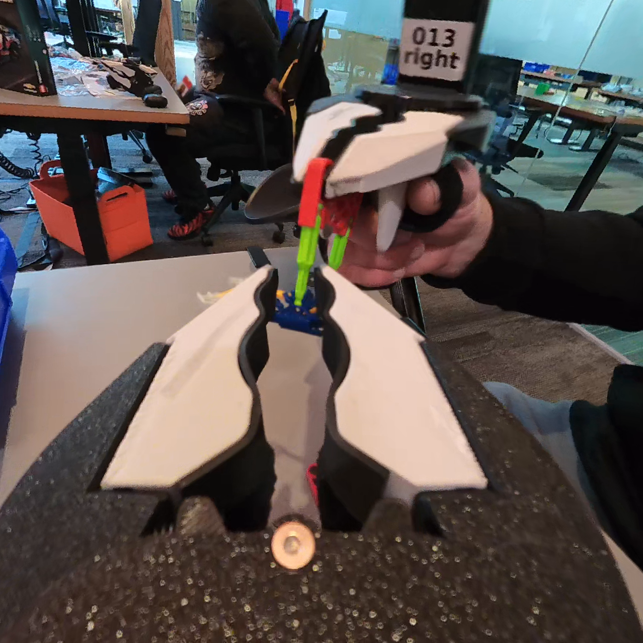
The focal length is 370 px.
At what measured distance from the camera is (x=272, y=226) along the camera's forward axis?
80.88 inches

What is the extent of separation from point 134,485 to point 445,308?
1.768 metres

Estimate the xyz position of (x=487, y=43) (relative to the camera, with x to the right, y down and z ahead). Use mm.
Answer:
(822, -1407, 1869)

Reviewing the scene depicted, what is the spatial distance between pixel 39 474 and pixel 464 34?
263 millimetres

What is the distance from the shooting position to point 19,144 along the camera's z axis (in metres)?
2.449

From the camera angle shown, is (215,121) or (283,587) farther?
(215,121)

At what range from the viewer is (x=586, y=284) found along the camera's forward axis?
35.1 centimetres

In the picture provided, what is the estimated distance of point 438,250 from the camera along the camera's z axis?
0.269m

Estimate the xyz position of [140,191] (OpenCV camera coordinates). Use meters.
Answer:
(-0.791, -0.568, 1.535)

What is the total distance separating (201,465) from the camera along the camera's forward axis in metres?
0.065

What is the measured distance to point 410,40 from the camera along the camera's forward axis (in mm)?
214

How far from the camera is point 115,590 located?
1.84 inches

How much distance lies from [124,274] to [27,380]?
0.148 meters

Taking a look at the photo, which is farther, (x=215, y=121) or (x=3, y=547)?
(x=215, y=121)

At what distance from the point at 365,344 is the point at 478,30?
0.207 metres

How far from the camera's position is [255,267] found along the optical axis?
0.420 meters

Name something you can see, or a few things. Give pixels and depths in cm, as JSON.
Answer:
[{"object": "table", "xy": [107, 325], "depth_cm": 31.3}, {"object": "blue snowflake-shaped connector", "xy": [294, 312], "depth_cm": 13.9}]

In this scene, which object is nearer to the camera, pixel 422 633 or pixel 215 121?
pixel 422 633
